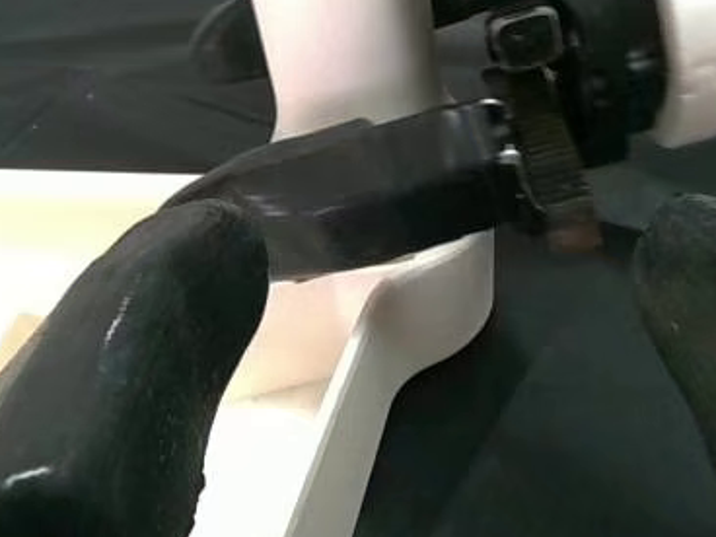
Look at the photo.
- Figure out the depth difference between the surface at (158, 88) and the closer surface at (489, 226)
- Approx. 19.6 centimeters.
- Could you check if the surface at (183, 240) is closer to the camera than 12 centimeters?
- Yes.
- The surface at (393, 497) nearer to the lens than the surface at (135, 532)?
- No.
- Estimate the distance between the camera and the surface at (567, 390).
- Approx. 19.8 centimeters.
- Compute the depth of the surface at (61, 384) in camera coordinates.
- Approx. 6.5 centimeters.
